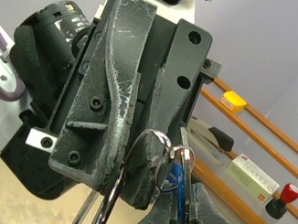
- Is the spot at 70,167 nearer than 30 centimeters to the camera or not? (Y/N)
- Y
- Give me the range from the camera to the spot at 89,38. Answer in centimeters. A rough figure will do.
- It's roughly 21 centimeters from the lens.
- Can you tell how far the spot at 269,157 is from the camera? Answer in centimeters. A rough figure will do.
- Close to 87 centimeters.
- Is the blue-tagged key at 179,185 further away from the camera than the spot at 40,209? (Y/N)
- N
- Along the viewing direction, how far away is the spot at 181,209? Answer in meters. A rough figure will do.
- 0.11 meters, roughly.
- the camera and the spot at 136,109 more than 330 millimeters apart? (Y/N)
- N
